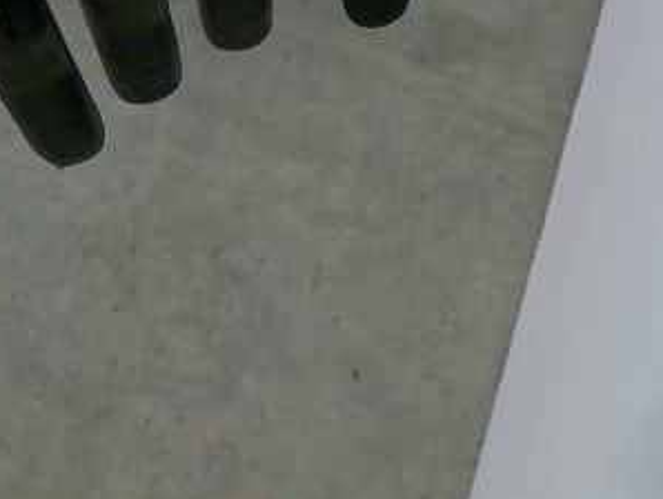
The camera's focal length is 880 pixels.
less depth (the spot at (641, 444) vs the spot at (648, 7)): spot at (641, 444)
